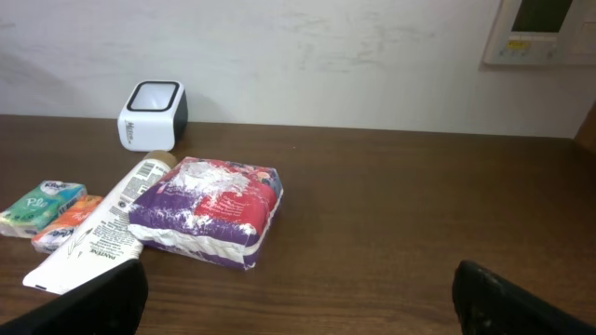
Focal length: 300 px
Distance from camera: which is greater, the spot at pixel (123, 306) or the spot at pixel (27, 67)?
=> spot at pixel (27, 67)
Range to the spot at pixel (442, 163), in centimeters? Number only.
=> 51.0
Can you tell how much farther the camera is from the spot at pixel (149, 56) than from the spot at pixel (293, 241), in centimeters? Number only.
=> 22.7
For this image, is the spot at pixel (587, 92) less than 30 cm away from the camera? Answer yes or no.
=> no
